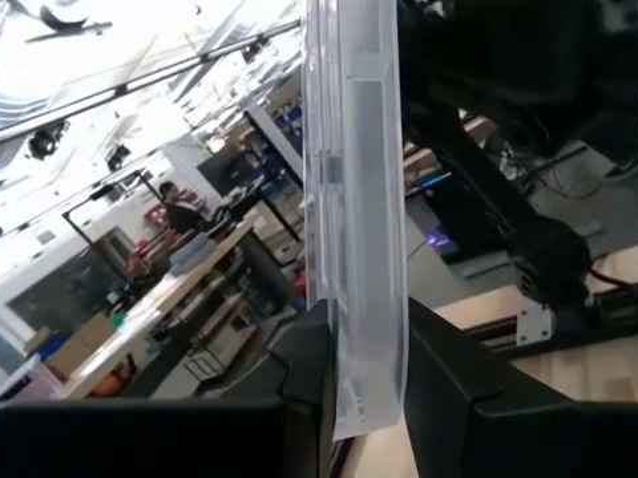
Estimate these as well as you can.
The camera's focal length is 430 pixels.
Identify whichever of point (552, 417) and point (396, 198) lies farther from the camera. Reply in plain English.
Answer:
Between point (552, 417) and point (396, 198), the one lying at greater depth is point (396, 198).
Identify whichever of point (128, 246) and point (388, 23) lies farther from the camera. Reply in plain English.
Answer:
Between point (128, 246) and point (388, 23), the one lying at greater depth is point (128, 246).
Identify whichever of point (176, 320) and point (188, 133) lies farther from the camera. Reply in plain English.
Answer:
Between point (176, 320) and point (188, 133), the one lying at greater depth is point (188, 133).
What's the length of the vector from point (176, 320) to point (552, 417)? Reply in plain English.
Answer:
A straight line from point (176, 320) to point (552, 417) would be 2.83 meters long.
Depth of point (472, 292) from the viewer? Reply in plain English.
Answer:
Point (472, 292) appears at a camera distance of 2.47 meters.
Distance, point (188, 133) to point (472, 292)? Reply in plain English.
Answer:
Point (188, 133) and point (472, 292) are 3.58 meters apart.
